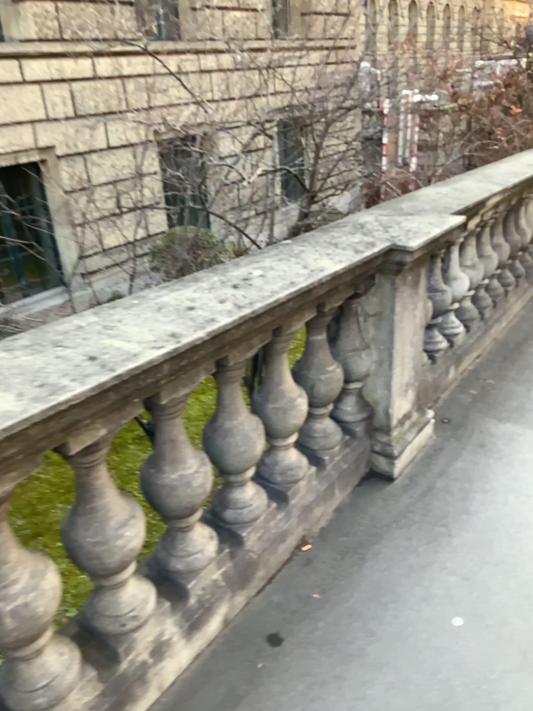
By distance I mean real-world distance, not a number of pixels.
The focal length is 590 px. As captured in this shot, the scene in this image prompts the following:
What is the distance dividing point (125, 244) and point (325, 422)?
1193mm

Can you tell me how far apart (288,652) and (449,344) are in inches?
80.5

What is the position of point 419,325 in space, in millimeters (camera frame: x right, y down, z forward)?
(737, -109, 2811)

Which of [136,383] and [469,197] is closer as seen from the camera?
[136,383]

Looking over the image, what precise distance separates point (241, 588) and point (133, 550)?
0.54 metres

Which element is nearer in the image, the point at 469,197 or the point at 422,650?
the point at 422,650

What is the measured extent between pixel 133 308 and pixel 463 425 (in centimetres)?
202

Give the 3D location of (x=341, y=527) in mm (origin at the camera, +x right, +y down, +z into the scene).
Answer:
(289, 683, 2229)

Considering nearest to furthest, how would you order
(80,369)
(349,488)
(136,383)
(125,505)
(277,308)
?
(80,369) < (136,383) < (125,505) < (277,308) < (349,488)

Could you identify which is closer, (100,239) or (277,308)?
(277,308)

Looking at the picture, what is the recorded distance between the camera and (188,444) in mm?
2014

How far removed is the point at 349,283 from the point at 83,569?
116 centimetres

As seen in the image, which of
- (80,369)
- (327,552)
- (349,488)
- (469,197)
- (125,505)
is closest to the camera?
(80,369)

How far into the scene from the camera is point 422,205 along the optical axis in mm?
2531

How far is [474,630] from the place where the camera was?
5.93 feet

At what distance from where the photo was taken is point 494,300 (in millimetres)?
3678

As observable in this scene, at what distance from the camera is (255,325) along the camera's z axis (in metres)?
1.59

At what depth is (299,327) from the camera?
204cm

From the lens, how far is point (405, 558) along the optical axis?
6.82 feet

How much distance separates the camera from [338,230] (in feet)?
7.15

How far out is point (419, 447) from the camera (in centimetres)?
269

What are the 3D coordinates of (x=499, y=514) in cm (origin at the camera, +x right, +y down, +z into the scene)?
(91, 65, 229)

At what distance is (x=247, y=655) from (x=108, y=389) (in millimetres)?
1053
